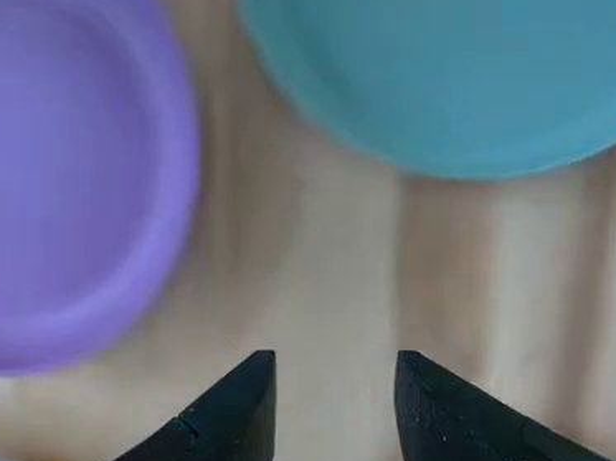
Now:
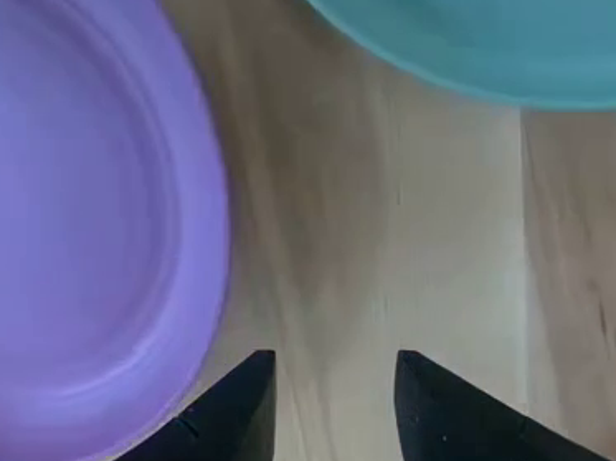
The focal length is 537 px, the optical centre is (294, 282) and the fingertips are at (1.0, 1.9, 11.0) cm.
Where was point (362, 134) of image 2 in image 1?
[291, 170]
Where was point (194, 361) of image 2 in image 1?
[139, 305]
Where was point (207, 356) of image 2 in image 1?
[150, 306]
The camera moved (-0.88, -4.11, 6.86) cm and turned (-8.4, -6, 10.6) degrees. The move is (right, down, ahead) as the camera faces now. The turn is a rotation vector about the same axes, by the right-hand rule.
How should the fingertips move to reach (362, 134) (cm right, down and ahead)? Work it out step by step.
Same point in image 1: (291, 170)
Lens distortion: small
Corrected for the turn = (291, 170) rotated by (8.4, 6, -10.6) degrees = (319, 82)
Disparity in y = 82 − 134 = -52 px
Pixels from centre = 82 − 282 = -200 px
Depth = (focal length × move down − pixels from centre × move ahead) / disparity = (537 × (-4.11) − (-200) × 6.86) / (-52) = (-2207.07 − (-1372)) / (-52) = -835.07 / (-52) = 16.1 cm
Right of the camera = (x − centre x) × depth / focal length = (362 − 294) × 16.1 / 537 = 2.0 cm
Down from the camera = (y − centre y) × depth / focal length = (134 − 282) × 16.1 / 537 = -4.4 cm
From the fingertips = (right, down, depth) − fingertips = (2.0, -4.4, 16.1) − (1.0, 1.9, 11.0) = (1.0, -6.3, 5.1) cm
Between the fingers? no
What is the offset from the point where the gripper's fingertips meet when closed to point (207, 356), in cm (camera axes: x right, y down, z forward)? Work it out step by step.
Same point in image 1: (150, 306)
Lens distortion: small
Corrected for the turn = (150, 306) rotated by (8.4, 6, -10.6) degrees = (208, 248)
Disparity in y = 248 − 356 = -108 px
Pixels from centre = 248 − 282 = -34 px
Depth = (focal length × move down − pixels from centre × move ahead) / disparity = (537 × (-4.11) − (-34) × 6.86) / (-108) = (-2207.07 − (-233.24)) / (-108) = -1973.83 / (-108) = 18.3 cm
Right of the camera = (x − centre x) × depth / focal length = (207 − 294) × 18.3 / 537 = -3.0 cm
Down from the camera = (y − centre y) × depth / focal length = (356 − 282) × 18.3 / 537 = 2.5 cm
From the fingertips = (right, down, depth) − fingertips = (-3.0, 2.5, 18.3) − (1.0, 1.9, 11.0) = (-4.0, 0.6, 7.3) cm
Between the fingers? no
